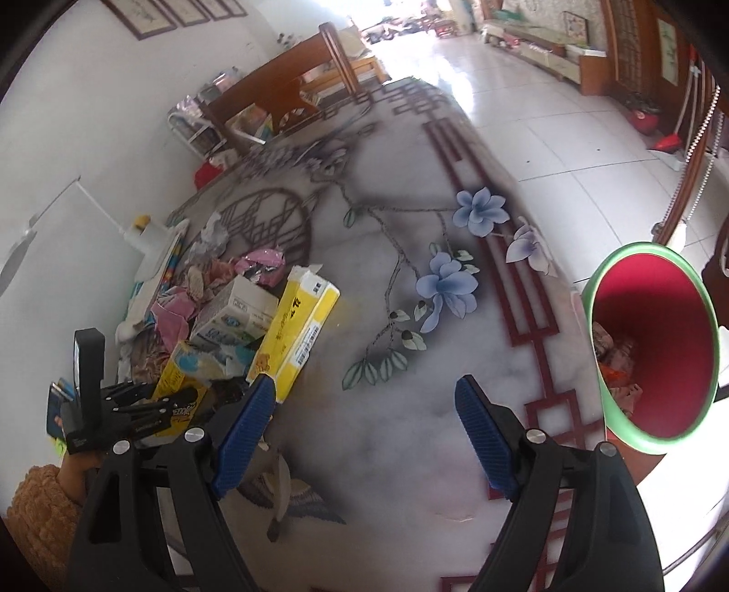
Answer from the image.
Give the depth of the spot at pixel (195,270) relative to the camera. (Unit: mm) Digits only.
275
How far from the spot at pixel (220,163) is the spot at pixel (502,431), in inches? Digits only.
49.7
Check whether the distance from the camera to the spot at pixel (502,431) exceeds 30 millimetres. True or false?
true
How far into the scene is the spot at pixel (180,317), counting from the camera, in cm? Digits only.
29.0
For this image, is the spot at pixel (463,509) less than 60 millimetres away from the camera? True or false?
false
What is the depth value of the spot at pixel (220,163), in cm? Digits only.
94.7
